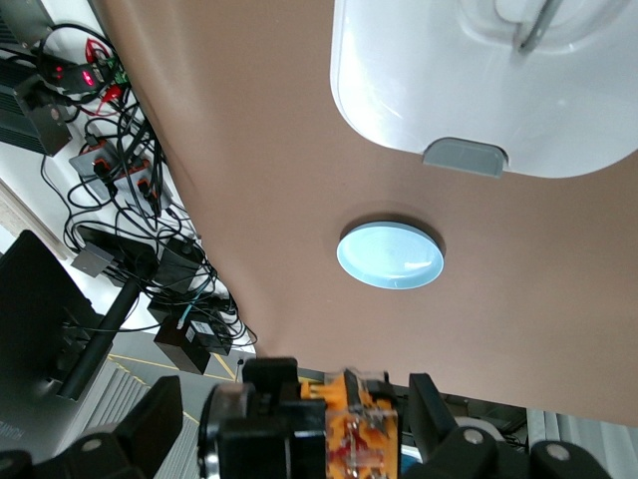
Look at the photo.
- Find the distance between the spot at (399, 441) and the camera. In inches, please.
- About 6.6in.
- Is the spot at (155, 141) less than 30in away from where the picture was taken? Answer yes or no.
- Yes.
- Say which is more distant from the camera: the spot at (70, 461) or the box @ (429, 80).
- The box @ (429, 80).
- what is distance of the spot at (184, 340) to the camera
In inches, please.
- About 42.5in.
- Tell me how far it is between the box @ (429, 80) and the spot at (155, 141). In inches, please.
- About 18.5in.
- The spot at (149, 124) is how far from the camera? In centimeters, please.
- About 58.1cm.
